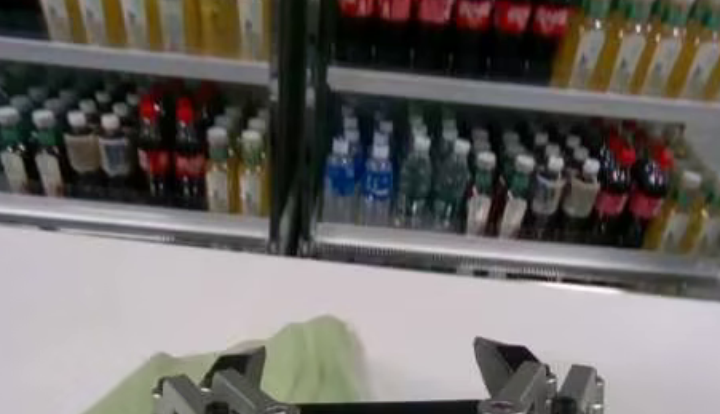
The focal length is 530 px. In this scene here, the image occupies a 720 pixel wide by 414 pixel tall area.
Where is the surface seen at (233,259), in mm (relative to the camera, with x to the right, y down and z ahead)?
(-83, 35, 348)

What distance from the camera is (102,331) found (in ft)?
0.93

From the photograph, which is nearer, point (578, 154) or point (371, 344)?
point (371, 344)

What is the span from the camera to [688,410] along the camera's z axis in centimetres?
27.3

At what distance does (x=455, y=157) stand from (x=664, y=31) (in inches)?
16.93

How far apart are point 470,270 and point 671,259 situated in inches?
16.96

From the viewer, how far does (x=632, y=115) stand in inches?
39.47

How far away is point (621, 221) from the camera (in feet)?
3.69

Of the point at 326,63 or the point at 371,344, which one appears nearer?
the point at 371,344

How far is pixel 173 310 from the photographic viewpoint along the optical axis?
0.988 ft

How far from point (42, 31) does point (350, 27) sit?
0.58m

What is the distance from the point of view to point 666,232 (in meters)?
1.11

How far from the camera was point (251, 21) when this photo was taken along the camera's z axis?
3.221 ft

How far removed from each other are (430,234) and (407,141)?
20.0cm

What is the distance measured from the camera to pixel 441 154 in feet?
3.59

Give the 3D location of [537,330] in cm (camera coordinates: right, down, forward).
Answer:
(10.8, 7.5, 31.7)

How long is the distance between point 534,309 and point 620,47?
0.82 metres

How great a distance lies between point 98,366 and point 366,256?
872 mm

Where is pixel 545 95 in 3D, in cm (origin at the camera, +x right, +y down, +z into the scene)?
(34.2, -20.4, 98.9)

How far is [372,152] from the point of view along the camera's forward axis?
1089 millimetres

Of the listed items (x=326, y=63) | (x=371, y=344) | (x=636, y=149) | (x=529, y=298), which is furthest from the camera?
(x=636, y=149)

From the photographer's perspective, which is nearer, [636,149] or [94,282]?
[94,282]

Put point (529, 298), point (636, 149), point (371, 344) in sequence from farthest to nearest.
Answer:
point (636, 149), point (529, 298), point (371, 344)
